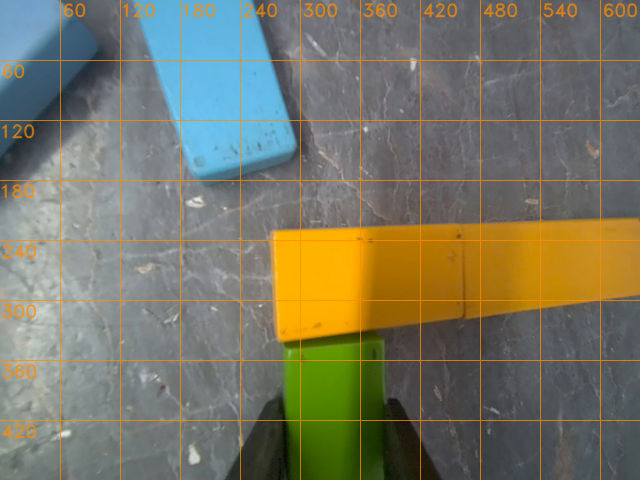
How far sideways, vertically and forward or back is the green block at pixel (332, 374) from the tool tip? 0.001 m to the left / 0.021 m up / 0.000 m back
